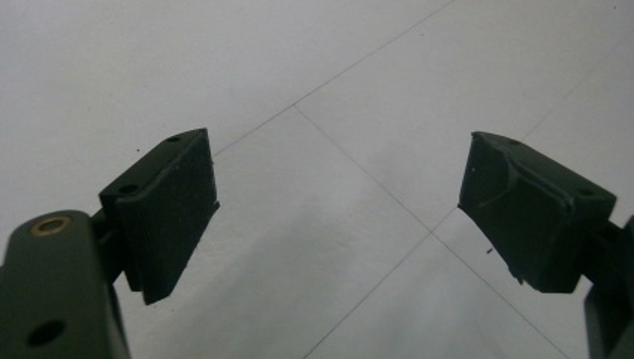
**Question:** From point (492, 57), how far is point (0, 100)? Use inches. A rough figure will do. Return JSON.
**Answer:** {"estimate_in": 11}

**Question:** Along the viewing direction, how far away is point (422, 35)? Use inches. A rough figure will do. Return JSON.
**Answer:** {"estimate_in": 8}

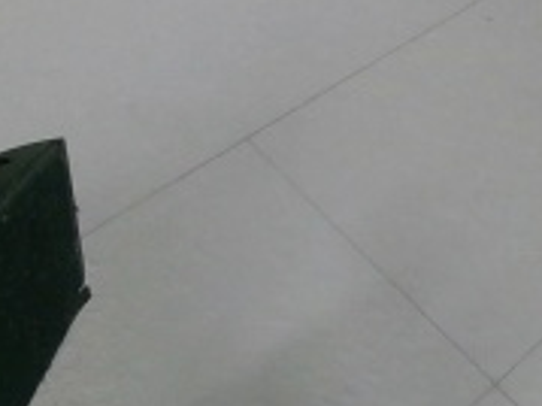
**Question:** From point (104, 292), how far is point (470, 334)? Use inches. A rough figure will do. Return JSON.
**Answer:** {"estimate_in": 3}

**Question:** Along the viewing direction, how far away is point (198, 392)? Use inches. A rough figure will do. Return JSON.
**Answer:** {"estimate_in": 6}

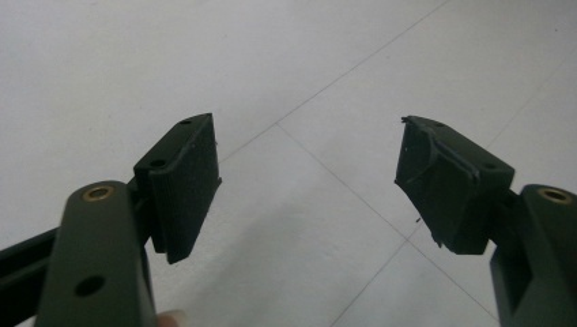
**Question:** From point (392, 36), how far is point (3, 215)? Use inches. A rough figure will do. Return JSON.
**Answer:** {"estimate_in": 10}

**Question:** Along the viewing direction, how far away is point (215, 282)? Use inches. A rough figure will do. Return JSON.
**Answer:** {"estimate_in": 5}

